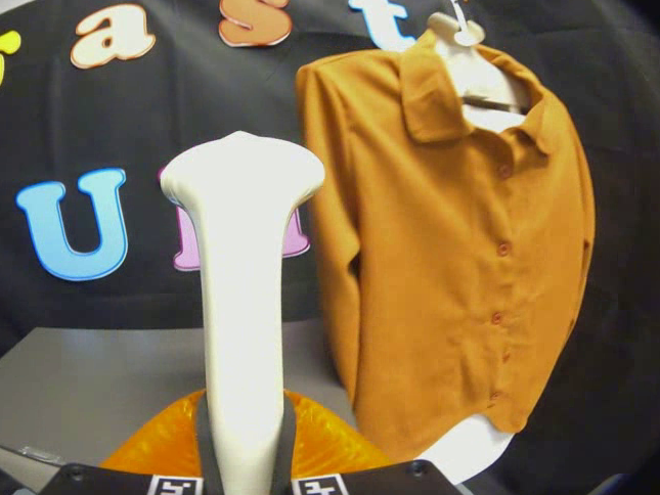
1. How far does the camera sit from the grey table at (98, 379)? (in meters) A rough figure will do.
0.33 meters
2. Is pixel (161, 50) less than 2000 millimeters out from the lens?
Yes
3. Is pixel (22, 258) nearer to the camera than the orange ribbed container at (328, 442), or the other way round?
The orange ribbed container at (328, 442)
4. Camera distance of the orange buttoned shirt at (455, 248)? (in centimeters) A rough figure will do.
36 centimeters
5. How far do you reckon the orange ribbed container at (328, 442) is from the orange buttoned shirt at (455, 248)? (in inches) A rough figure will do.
12 inches
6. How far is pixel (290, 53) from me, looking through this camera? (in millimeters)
772 millimeters
